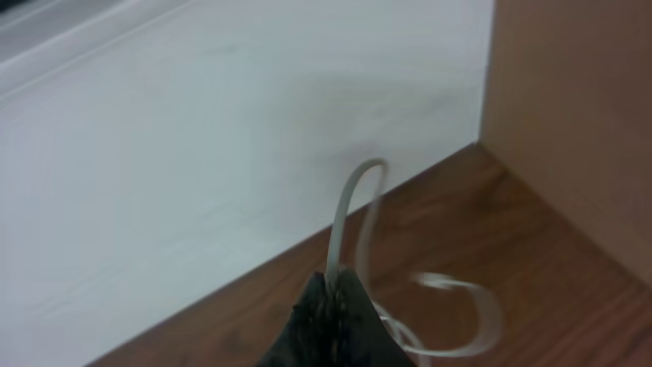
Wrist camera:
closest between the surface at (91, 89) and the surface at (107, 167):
The surface at (91, 89)
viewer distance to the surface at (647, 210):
313 mm
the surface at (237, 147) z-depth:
337 mm
